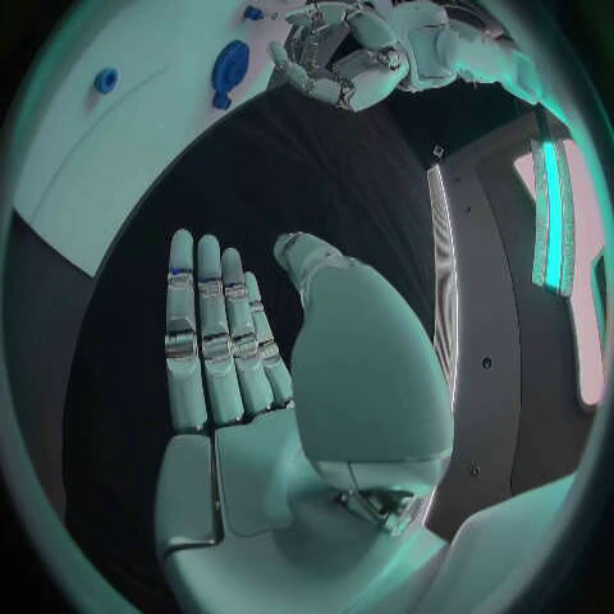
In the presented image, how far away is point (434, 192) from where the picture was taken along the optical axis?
5.772ft

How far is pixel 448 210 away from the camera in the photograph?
1.592 metres

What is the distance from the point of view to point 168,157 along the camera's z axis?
14.0 cm

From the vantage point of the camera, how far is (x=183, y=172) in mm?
168

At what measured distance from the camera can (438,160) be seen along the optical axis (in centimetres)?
170.1

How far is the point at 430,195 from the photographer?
5.886ft

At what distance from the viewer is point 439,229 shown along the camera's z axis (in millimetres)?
1654
